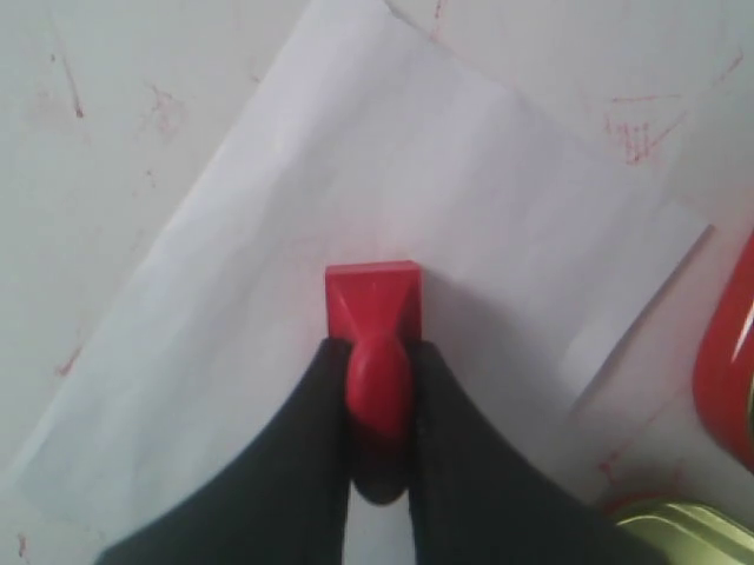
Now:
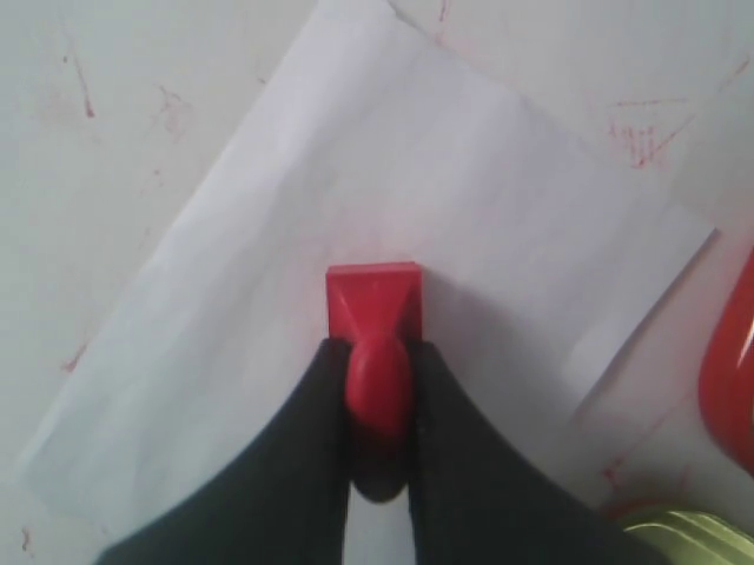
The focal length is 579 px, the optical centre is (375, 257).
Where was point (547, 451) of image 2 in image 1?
[543, 449]
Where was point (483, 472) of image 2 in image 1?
on the gripper
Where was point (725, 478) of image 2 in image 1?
[719, 469]
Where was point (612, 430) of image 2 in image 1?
[607, 425]
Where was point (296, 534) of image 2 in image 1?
on the gripper
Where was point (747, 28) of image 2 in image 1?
out of view
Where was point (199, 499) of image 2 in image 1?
on the gripper
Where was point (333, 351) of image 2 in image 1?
on the gripper
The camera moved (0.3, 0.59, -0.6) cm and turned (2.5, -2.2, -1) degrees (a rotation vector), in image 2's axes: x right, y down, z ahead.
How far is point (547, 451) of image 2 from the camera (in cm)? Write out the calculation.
Same point in image 1: (543, 449)
Lens distortion: small
With the camera's turn undone = (543, 449) rotated by (-2.5, 2.2, 1) degrees = (567, 483)
Disparity in y = 483 − 451 = 32 px
Pixels from centre = 483 − 257 = 226 px
Depth = (focal length × move down − pixels from centre × move ahead) / disparity = (579 × 0.59 − 226 × (-0.6)) / 32 = (341.61 − (-135.6)) / 32 = 477.21 / 32 = 14.9 cm
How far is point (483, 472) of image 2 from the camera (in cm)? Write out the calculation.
Same point in image 1: it moves with the camera, so can't triangulate
Estimated depth ≈ 7.4 cm
